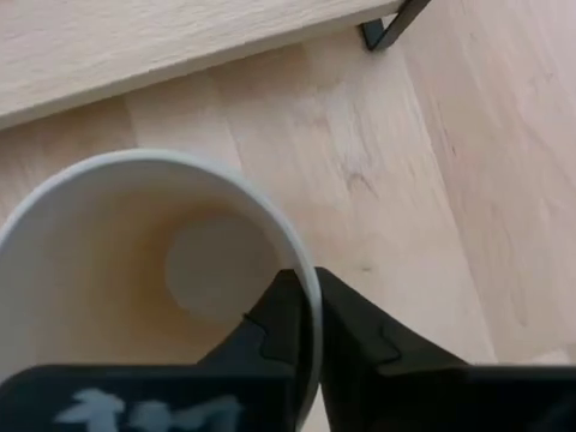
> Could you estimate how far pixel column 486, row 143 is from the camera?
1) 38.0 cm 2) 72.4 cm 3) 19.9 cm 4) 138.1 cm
3) 19.9 cm
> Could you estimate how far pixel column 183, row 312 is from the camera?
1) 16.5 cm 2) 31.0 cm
1) 16.5 cm
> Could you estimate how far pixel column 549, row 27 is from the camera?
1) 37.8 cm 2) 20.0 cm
2) 20.0 cm
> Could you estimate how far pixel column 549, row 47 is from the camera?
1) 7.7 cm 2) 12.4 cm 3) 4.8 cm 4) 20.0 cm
4) 20.0 cm
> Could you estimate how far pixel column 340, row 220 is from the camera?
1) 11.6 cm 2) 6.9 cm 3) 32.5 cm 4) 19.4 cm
4) 19.4 cm
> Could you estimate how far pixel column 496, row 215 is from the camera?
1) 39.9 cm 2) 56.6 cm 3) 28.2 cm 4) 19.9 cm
4) 19.9 cm
